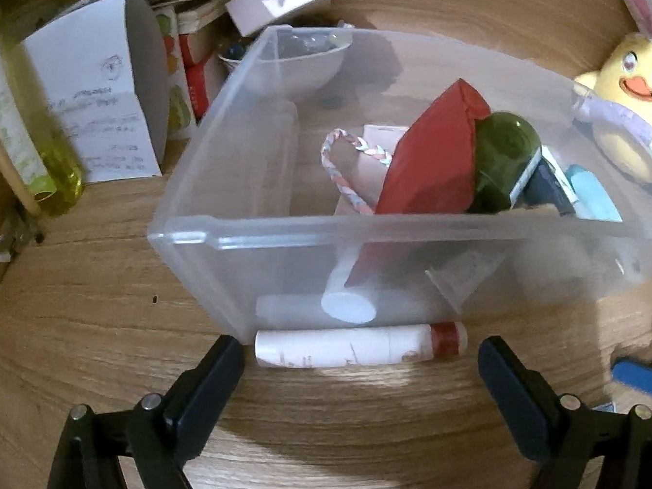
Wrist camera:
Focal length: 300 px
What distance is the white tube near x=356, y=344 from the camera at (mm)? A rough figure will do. 109 mm
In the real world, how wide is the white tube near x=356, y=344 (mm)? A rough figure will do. 15 mm
